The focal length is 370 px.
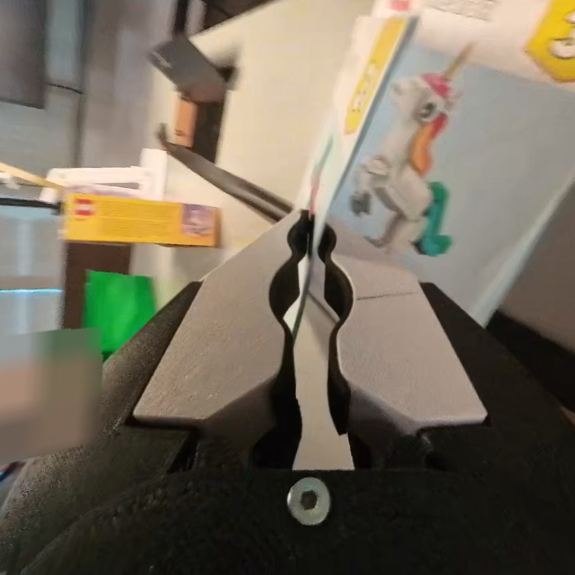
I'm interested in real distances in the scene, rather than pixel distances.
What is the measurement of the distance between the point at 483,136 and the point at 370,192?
58 millimetres

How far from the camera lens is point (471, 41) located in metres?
0.126

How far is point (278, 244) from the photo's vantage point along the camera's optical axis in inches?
4.35

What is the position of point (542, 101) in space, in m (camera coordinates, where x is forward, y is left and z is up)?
(0.111, -0.086, 0.062)

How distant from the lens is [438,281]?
5.98 inches

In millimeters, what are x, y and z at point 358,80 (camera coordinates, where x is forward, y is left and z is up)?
(131, -27, 79)

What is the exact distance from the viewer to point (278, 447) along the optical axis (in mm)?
270

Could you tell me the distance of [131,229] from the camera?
37.3 cm

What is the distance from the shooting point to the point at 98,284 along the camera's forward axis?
710 mm

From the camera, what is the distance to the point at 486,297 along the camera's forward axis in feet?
0.446

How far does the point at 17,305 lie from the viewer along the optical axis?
10.004 feet

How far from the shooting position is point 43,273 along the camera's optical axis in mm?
3020

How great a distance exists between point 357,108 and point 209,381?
0.343 ft

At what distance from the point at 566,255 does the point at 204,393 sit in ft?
0.395

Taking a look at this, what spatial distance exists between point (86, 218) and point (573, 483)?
15.24 inches

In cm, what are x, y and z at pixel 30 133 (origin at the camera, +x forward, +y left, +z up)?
(252.4, 173.4, 106.0)
